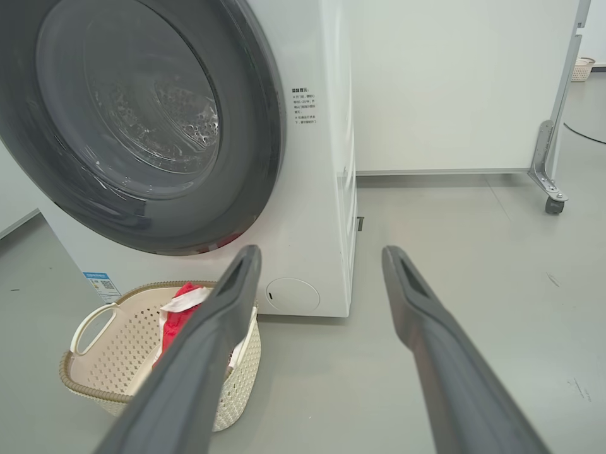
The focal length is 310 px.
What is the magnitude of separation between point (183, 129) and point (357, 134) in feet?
2.204

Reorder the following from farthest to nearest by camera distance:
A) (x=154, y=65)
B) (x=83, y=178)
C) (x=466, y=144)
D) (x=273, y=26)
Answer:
1. (x=466, y=144)
2. (x=83, y=178)
3. (x=154, y=65)
4. (x=273, y=26)

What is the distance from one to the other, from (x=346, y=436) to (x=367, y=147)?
850 millimetres

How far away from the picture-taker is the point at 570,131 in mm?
1440

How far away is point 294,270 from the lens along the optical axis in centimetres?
57.2

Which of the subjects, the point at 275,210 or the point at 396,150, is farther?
the point at 396,150

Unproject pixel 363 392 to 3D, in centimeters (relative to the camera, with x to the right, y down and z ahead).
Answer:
(10.4, 28.6, 51.6)

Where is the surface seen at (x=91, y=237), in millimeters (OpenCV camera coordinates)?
(-415, 19, 609)

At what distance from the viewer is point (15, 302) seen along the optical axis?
843mm

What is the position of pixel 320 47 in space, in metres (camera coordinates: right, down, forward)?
(0.020, -0.210, 0.374)

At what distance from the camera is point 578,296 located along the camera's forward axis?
0.630m

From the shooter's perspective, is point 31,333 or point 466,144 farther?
point 466,144

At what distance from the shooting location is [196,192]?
0.493 m

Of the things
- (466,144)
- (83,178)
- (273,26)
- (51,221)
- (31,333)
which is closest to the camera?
(273,26)

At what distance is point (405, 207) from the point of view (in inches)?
40.52

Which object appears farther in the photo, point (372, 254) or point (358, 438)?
point (372, 254)

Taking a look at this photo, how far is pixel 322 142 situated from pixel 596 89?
265.0 centimetres

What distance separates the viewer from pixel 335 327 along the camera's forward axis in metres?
0.643

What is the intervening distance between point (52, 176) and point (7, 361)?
0.486 m

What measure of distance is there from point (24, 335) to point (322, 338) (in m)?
0.724

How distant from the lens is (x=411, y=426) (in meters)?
0.458

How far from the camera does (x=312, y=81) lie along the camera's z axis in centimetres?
39.6

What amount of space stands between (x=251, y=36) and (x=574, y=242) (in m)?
0.914
